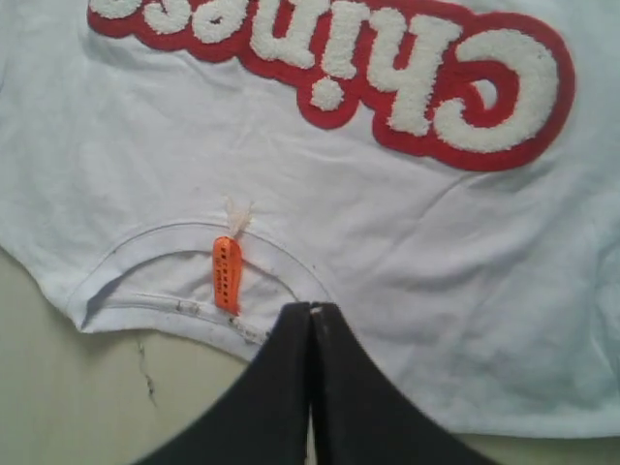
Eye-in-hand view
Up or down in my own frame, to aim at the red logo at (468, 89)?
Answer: up
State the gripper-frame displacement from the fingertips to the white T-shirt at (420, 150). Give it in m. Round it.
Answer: 0.06 to the right, then 0.01 up, then 0.17 forward
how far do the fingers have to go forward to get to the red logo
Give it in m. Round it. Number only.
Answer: 0.17
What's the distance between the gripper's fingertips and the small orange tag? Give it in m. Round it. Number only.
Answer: 0.19
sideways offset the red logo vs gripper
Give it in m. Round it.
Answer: 0.09 to the right
